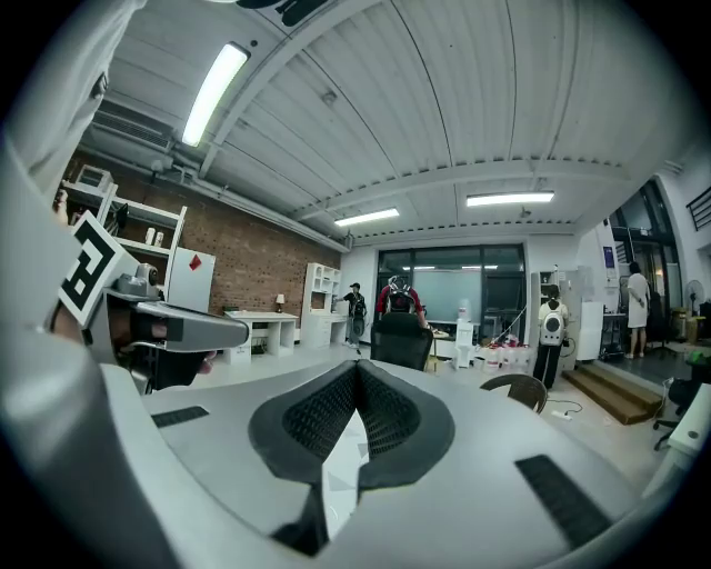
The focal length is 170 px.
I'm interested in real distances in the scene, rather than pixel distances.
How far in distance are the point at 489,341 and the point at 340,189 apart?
13.056 feet

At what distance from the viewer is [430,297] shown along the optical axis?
3735 millimetres

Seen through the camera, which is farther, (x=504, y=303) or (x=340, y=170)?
(x=504, y=303)

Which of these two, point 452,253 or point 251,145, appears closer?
point 251,145

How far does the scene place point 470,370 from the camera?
2.44 meters

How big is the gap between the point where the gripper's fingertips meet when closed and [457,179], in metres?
2.38

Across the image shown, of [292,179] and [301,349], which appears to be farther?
[301,349]

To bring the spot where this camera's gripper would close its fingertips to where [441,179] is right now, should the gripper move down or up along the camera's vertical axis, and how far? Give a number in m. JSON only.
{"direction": "up", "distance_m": 1.282}

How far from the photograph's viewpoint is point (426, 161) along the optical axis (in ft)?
5.85

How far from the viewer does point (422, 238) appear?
146.21 inches

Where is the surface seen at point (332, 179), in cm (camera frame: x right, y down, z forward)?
(-38.4, -149.5, 233.2)

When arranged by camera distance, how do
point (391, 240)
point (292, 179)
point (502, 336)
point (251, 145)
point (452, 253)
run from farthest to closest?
point (391, 240), point (452, 253), point (502, 336), point (292, 179), point (251, 145)

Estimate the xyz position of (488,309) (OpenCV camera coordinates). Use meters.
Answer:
(2.725, 0.662, 2.987)

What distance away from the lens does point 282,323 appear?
9.764 ft

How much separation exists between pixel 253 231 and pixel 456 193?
358.1 cm

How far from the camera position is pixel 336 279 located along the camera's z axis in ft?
14.65

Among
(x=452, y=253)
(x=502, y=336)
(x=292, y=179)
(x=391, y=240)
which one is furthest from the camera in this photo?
(x=391, y=240)

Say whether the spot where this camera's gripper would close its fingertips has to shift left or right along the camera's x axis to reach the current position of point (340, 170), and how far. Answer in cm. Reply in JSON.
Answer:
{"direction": "left", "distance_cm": 23.9}

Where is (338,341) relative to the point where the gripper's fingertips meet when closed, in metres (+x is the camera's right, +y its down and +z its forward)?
(-0.478, 1.515, 3.862)

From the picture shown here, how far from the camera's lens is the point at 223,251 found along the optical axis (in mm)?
2384

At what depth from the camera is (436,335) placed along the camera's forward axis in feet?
7.69

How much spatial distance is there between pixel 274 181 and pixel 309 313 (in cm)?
268.6

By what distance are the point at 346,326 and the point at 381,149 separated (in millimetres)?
3685

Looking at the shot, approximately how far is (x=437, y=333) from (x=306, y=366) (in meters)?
2.12

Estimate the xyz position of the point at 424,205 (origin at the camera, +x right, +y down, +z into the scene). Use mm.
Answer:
(1193, -1301, 2756)

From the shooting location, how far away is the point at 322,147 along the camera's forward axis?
1.71 m

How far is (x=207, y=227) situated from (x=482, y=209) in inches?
184.72
